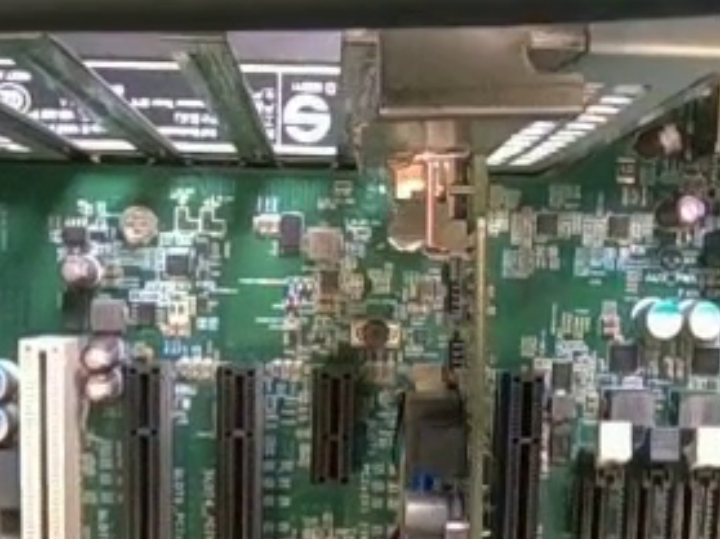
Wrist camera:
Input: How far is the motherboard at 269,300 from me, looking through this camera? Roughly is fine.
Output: ~0.23 m
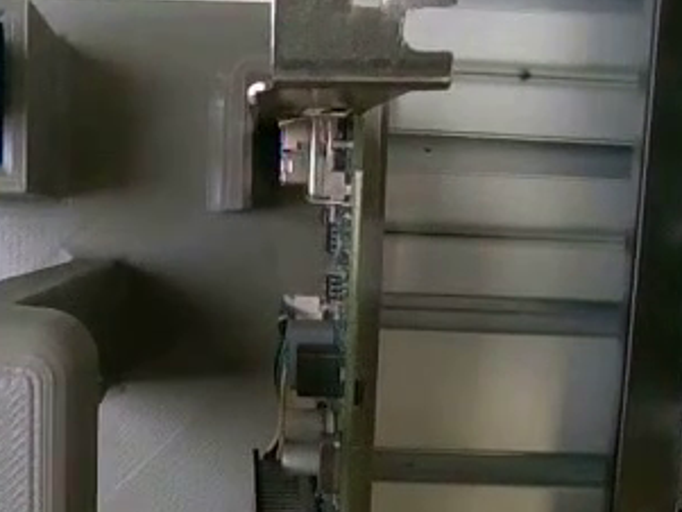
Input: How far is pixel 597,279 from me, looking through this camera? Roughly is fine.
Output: ~0.23 m
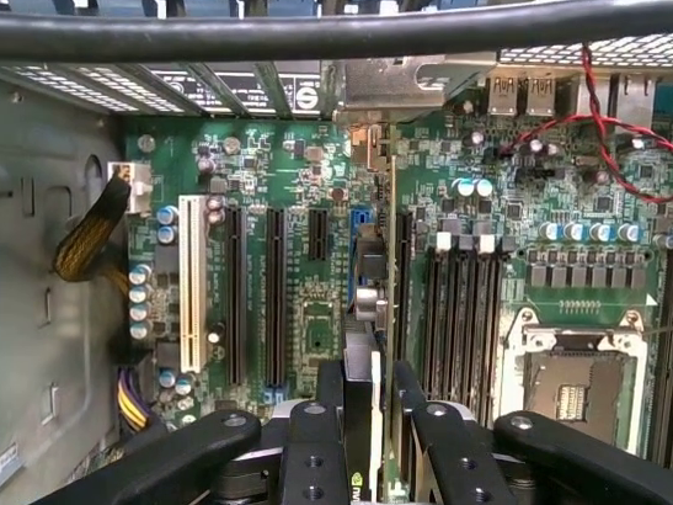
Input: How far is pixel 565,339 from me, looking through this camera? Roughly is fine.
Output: ~0.25 m
